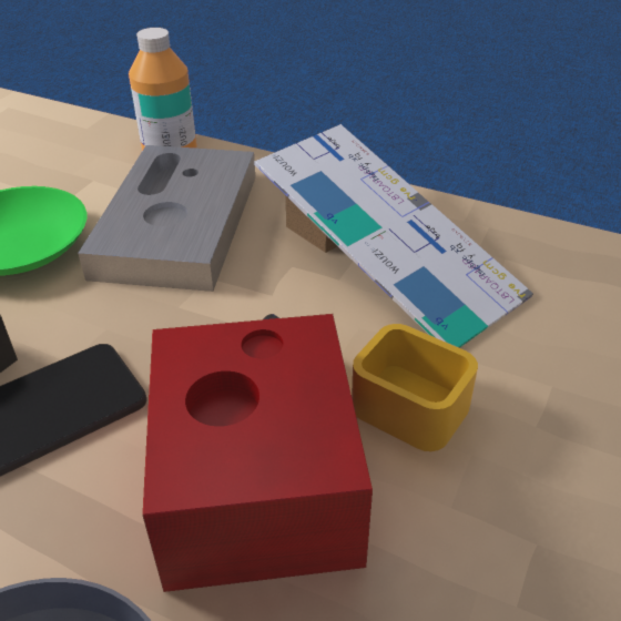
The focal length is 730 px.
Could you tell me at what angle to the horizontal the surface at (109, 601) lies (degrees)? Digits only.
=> 82
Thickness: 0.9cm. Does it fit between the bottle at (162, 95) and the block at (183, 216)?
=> Yes
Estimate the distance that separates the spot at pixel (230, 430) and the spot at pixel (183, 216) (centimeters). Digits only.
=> 30.0
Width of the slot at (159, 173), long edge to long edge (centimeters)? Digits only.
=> 2.6
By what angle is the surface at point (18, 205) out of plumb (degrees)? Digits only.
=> 48
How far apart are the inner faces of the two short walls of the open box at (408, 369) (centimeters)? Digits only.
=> 6.1
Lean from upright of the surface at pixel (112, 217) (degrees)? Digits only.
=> 90
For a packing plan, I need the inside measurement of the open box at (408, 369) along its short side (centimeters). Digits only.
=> 4.9
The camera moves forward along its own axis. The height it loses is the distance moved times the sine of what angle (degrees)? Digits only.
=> 41
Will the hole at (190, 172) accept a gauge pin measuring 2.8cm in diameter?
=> No
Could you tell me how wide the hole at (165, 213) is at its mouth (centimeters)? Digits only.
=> 3.9
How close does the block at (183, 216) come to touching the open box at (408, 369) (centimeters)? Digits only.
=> 16.0
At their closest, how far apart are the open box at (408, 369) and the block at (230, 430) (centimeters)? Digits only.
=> 1.1
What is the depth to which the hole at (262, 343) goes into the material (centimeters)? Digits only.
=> 0.5
